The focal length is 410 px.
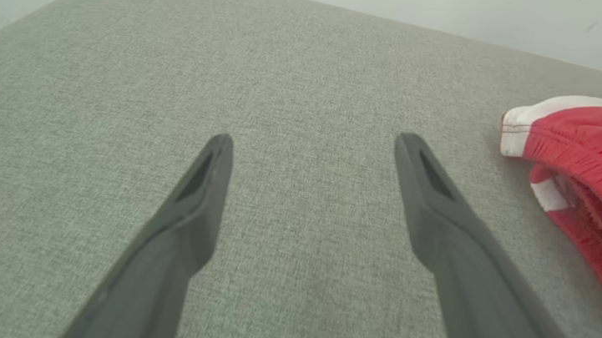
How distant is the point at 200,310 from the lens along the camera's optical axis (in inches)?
6.63

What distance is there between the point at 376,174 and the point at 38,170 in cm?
17.5

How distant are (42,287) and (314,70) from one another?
8.24 inches

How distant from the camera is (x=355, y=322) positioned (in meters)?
0.17

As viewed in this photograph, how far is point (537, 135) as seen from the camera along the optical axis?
207 mm

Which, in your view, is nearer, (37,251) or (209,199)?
(209,199)

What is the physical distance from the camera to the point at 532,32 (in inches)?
21.99

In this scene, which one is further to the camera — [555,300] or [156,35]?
[156,35]

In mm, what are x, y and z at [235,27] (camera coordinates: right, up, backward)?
(-55, 119, -335)

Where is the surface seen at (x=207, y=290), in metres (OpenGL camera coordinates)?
(-0.038, -0.050, -0.174)

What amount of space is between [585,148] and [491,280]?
0.524ft

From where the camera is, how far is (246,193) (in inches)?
8.17

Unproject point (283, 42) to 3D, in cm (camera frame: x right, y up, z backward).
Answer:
(-1.3, 10.3, -32.4)

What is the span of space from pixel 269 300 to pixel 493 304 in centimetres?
12.1

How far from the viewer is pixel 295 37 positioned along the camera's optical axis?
0.33 metres

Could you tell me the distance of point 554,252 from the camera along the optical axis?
20.1 cm

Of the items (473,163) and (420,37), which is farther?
(420,37)

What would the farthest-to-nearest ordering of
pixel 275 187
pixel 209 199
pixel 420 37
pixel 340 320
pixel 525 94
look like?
1. pixel 420 37
2. pixel 525 94
3. pixel 275 187
4. pixel 340 320
5. pixel 209 199

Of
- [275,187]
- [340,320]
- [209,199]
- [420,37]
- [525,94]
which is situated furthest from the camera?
[420,37]

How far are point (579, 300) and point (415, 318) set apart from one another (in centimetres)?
8.0

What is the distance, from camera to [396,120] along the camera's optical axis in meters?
0.26

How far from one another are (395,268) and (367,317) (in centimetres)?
2.7

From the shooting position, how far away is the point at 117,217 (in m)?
0.19
